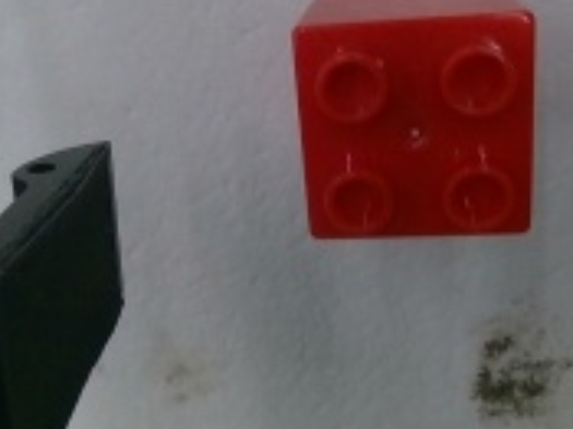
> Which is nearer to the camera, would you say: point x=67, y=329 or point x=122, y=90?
point x=67, y=329
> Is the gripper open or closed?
Can't tell, only one jaw shows
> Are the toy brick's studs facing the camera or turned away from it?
The studs are facing the camera.
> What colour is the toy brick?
Red
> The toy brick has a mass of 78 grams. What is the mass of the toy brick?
The toy brick has a mass of 78 grams.
